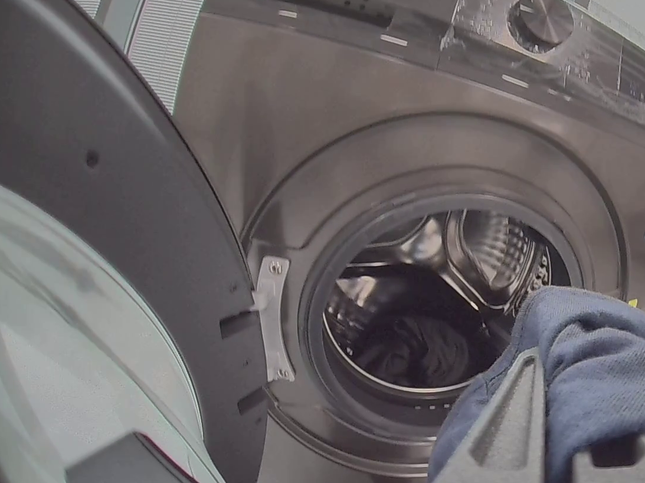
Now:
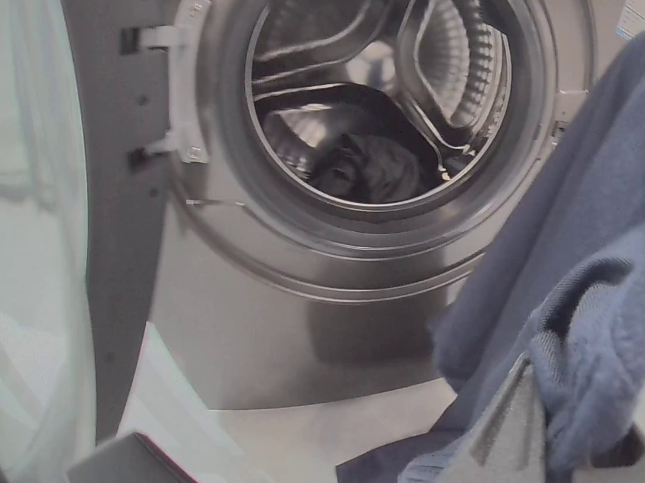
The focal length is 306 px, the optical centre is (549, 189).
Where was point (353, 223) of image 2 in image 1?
[415, 411]
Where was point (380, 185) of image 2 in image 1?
[437, 372]
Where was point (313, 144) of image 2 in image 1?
[364, 304]
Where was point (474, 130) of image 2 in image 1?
[512, 289]
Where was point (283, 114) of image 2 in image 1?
[338, 282]
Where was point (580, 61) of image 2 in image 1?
[613, 268]
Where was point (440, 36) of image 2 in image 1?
[481, 212]
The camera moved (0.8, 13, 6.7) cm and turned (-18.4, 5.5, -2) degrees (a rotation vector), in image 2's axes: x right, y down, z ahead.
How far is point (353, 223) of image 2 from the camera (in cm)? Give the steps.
In image 1: (415, 411)
Lens distortion: too large to triangulate
Estimated depth ≈ 31.0 cm
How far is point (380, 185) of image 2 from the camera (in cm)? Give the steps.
In image 1: (437, 372)
Lens distortion: too large to triangulate
Estimated depth ≈ 36.2 cm
